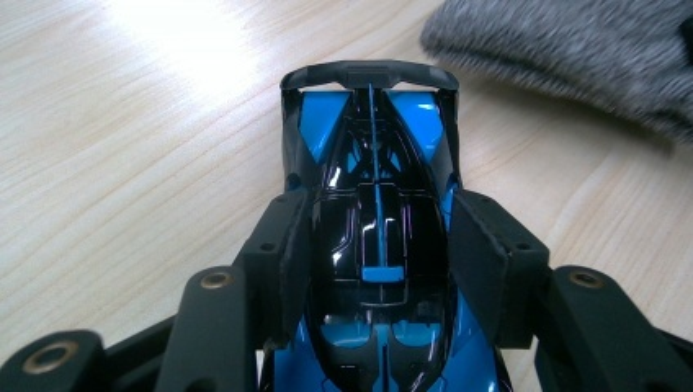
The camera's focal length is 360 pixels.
**Question:** the depth at the point at 301,49? A rough figure will do. Tell me briefly.
**Answer:** 196 millimetres.

**Question:** Is the camera more than 55 millimetres away from the point at 355,288? (Y/N)
**Answer:** Y

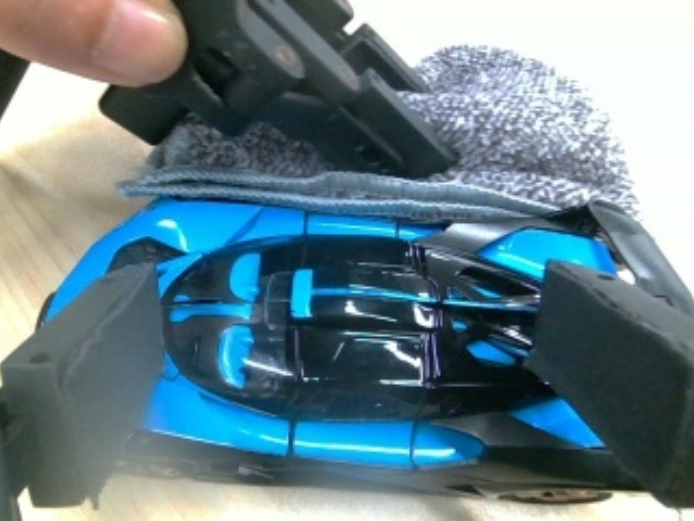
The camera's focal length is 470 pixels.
**Question:** the depth at the point at 447,126? A rough figure will do. Tell me briefly.
**Answer:** 133 millimetres.

**Question:** Is the camera more than 300 millimetres away from the point at 567,222? (Y/N)
**Answer:** N

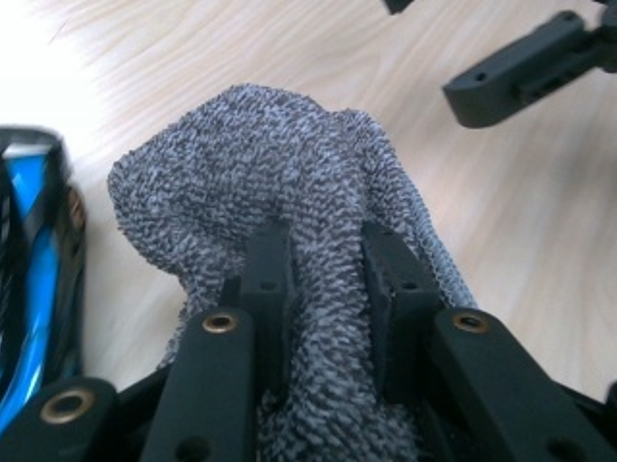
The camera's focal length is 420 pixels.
**Question:** the depth at the point at 97,62? A rough figure will do. Tell me briefly.
**Answer:** 241 millimetres.

**Question:** Is the camera more than 30 millimetres away from the point at 411,412? (Y/N)
**Answer:** Y

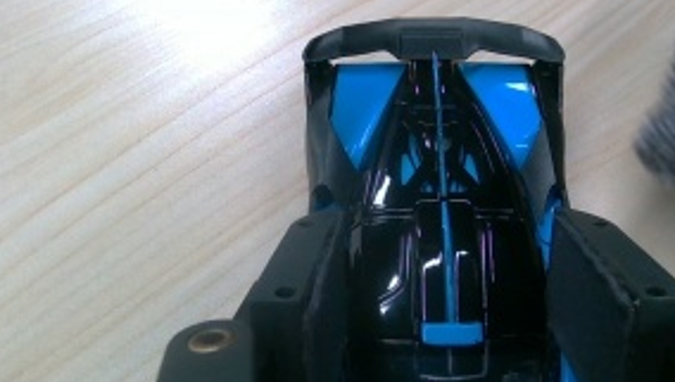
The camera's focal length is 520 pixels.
**Question:** the depth at the point at 395,62? A rough figure will do. Tell me briefly.
**Answer:** 129 millimetres.

**Question:** Is the camera more than 400 millimetres away from the point at 578,72? (Y/N)
**Answer:** N

